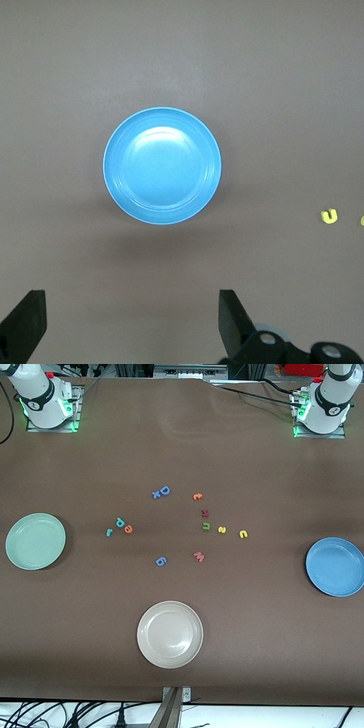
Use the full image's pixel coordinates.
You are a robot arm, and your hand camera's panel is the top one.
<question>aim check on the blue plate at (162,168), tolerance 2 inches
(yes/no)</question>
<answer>No</answer>
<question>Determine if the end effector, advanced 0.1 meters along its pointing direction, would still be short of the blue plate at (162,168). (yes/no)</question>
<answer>Yes</answer>
